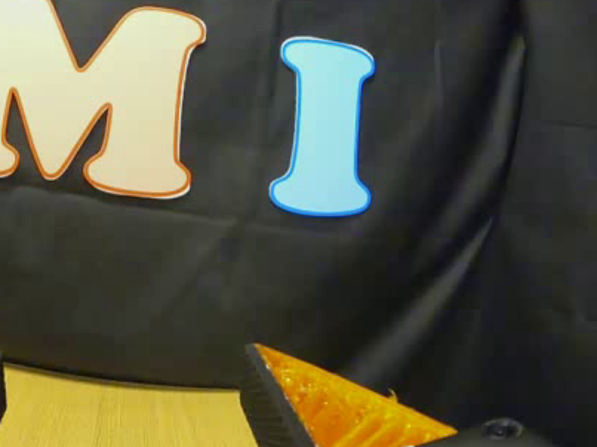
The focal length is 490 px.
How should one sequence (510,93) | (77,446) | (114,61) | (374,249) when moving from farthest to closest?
(510,93), (374,249), (114,61), (77,446)

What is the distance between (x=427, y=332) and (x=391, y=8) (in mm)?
684

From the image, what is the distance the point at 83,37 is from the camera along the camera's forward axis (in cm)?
54.3

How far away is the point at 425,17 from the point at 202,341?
74.5 centimetres

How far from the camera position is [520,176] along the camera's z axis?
0.91 meters

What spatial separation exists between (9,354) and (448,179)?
0.81 metres

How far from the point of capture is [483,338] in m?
0.92

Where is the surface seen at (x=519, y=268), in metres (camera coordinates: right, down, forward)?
(0.454, 0.117, 0.884)

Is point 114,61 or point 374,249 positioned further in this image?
point 374,249

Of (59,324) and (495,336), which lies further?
(495,336)

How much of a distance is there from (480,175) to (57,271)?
0.78 m

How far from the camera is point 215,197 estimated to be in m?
0.67

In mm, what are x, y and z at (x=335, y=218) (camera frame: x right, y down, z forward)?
(60, -8, 753)

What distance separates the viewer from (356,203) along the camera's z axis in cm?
76.4

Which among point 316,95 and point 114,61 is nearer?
point 114,61

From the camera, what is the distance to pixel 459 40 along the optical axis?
0.83 m

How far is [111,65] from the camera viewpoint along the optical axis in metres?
0.57

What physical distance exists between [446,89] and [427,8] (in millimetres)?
176

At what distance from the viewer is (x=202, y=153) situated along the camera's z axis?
647mm

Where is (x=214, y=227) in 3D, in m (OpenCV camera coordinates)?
(-0.120, 0.006, 0.671)

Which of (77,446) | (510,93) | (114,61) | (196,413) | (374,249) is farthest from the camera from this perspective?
(510,93)

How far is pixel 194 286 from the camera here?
0.68 metres

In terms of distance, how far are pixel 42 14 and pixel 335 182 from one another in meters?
0.52
